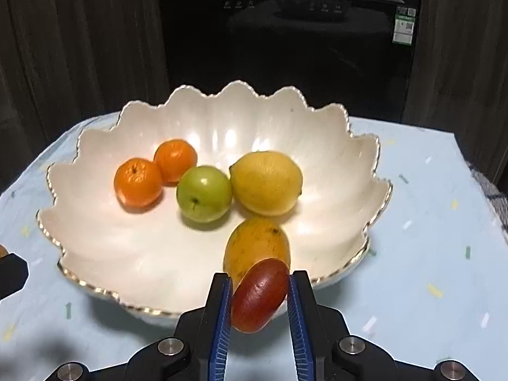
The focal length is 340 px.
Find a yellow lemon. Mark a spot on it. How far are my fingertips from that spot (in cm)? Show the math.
Where the fingertips would meet: at (262, 286), depth: about 12.9 cm
Yellow lemon: at (266, 183), depth: about 26.6 cm
Ahead = object depth - fingertip depth = 26.6 - 12.9 = 13.7 cm
Right of the fingertips: about 0.4 cm
Down from the fingertips: about -4.5 cm
Total distance = sqrt(ahead^2 + right^2 + down^2) = sqrt(13.7^2 + 0.4^2 + (-4.5)^2) = 14.4 cm
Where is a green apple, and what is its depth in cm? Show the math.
Location: (203, 193)
Opposite edges: (195, 166), (214, 223)
Size in pixels = sqrt((214 - 195)^2 + (223 - 166)^2) = 60 px
Real size: about 4.9 cm
Distance = focal length * real size / size in pixels = 340 * 4.9 / 60 = 27.8 cm
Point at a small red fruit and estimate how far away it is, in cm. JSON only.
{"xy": [258, 295], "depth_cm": 11.0}
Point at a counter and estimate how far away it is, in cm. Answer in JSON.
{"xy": [446, 254], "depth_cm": 25.8}
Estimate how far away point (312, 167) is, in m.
0.330
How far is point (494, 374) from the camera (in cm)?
16.8
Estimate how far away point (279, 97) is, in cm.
35.9
